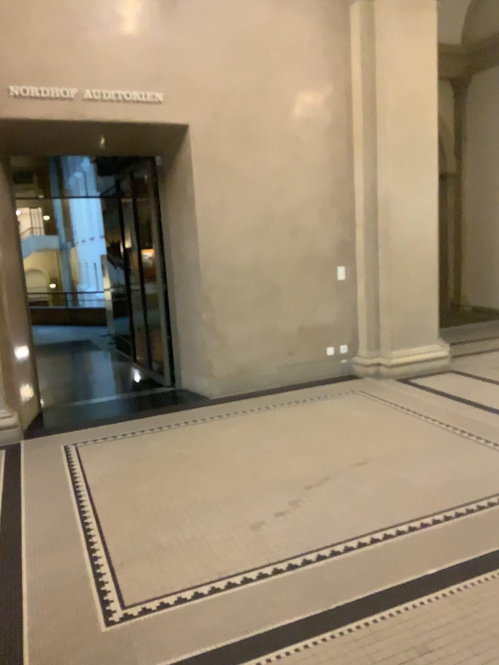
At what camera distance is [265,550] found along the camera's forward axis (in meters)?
2.77

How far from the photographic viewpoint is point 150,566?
8.80 ft

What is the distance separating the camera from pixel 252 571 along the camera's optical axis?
2.61 meters

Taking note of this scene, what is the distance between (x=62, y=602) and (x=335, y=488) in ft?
5.57

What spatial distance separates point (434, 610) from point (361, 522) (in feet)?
2.49

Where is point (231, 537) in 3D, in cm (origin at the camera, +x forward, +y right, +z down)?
(292, -9, 113)

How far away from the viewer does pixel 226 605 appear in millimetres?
2373

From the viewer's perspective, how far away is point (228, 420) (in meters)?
4.89

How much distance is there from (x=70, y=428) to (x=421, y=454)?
3019 mm

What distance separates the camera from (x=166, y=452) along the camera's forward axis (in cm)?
420

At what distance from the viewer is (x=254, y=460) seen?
13.0ft

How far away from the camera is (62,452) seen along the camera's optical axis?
4.29 meters

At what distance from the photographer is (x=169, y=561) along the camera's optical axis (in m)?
2.72

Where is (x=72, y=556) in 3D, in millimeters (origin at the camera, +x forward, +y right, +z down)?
(2809, -898, 1181)

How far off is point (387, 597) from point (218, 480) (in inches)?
59.7

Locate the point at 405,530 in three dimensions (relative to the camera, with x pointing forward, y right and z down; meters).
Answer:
(2.90, 0.83, 1.08)
